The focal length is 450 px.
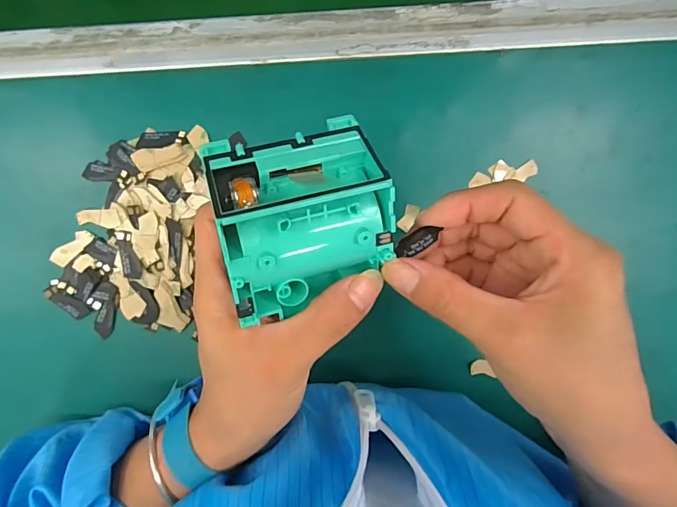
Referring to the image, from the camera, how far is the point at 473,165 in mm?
334

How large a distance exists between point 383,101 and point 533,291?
0.19 metres

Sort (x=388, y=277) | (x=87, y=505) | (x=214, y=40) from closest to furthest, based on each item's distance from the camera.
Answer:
(x=388, y=277) → (x=87, y=505) → (x=214, y=40)

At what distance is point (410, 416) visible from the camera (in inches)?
10.08

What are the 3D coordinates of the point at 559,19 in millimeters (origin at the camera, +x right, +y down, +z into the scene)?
(163, -175, 332)

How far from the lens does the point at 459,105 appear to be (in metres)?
0.32

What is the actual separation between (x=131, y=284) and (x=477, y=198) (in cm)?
25.1

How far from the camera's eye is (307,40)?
1.054 feet

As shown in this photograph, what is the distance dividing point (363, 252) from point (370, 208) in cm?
2.0

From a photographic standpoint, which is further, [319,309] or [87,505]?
[87,505]

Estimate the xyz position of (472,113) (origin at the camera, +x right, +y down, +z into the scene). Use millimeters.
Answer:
(96, -103, 324)

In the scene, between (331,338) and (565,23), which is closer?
(331,338)

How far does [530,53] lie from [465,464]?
0.28 meters

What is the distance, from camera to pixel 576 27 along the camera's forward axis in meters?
0.33

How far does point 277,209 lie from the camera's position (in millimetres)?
172

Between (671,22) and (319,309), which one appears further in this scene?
(671,22)

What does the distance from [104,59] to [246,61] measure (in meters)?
0.11

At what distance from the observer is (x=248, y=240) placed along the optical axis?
18.0 centimetres

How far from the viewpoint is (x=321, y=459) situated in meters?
0.22

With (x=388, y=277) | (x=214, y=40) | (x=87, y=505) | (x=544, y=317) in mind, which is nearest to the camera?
(x=544, y=317)

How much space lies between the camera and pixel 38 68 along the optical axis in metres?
0.31

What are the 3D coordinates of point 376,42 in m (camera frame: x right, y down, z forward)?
(0.028, -0.160, 0.326)
